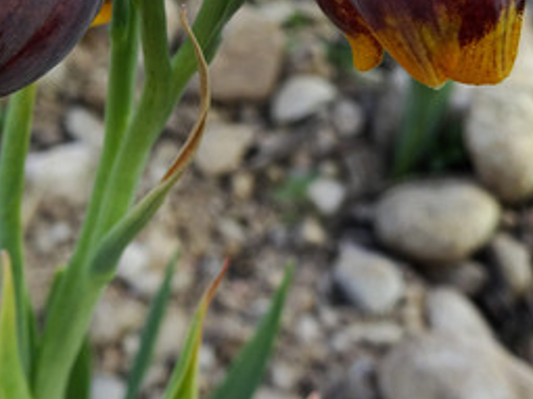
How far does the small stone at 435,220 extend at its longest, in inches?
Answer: 1.0 inches.
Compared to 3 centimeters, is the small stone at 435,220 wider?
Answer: No.
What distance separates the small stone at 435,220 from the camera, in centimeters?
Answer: 23.7 centimeters.
